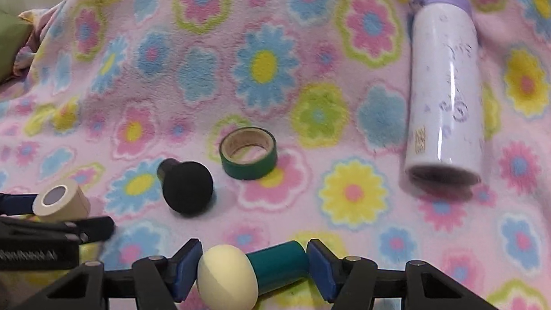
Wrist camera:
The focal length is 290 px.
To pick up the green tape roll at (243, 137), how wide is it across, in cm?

That'd be about 4.6 cm.

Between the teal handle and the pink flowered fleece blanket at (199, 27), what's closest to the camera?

The teal handle is nearer.

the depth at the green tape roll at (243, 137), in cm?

25.6 cm from the camera.

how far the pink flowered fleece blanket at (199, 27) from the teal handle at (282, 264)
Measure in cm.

Approximately 23.2 cm.

